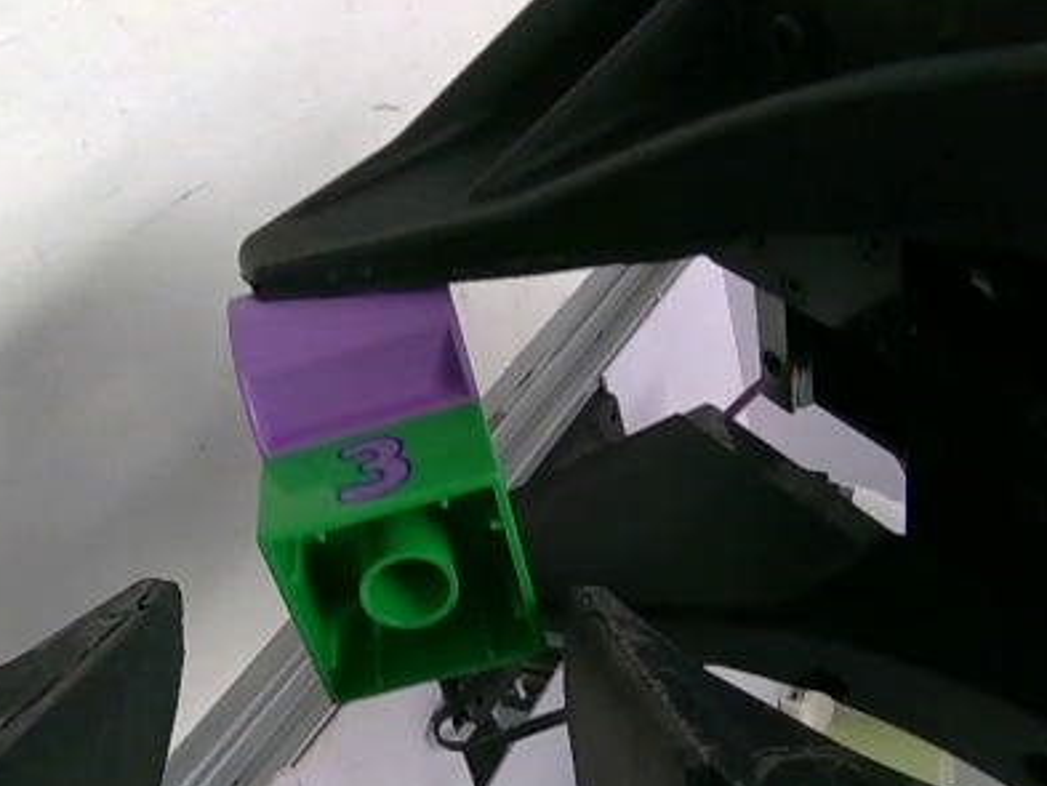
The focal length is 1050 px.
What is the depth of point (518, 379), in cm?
53.4
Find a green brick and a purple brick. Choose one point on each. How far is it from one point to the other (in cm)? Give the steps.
Green brick: at (390, 563), depth ≈ 13.7 cm
Purple brick: at (345, 363), depth ≈ 14.4 cm
Difference in the image plane ≈ 2.8 cm
Depth difference = 14.4 - 13.7 = 0.7 cm
Straight-line distance = √(difference in the image plane² + depth difference²) = √(2.8² + 0.7²) = 2.9 cm
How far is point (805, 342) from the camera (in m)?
0.188
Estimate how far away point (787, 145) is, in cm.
11.3
